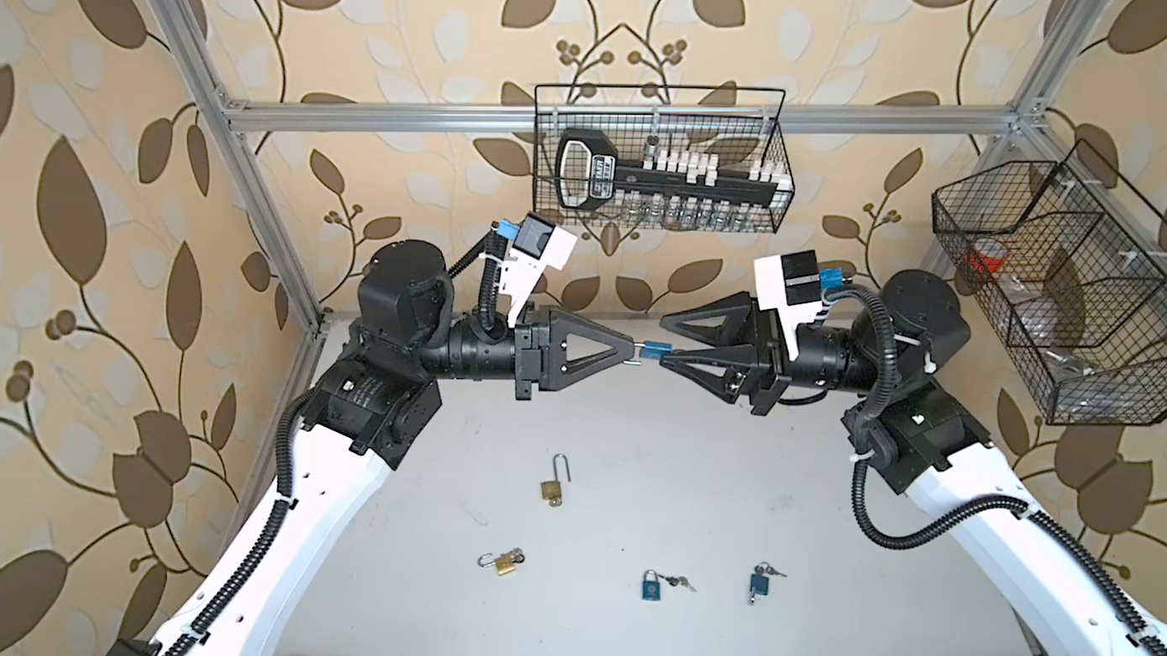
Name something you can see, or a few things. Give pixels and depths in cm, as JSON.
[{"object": "small brass padlock", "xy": [505, 562], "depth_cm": 90.4}, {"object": "open brass padlock", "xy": [551, 491], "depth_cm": 98.4}]
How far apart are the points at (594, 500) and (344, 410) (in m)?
0.575
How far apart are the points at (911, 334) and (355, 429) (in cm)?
42.1
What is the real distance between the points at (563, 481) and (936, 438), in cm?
60.0
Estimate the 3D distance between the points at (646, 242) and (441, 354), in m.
0.708
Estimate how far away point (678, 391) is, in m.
0.555
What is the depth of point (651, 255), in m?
1.155
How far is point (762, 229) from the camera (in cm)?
91.3
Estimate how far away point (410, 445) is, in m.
0.509
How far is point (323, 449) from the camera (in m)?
0.455
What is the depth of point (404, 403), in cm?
46.9
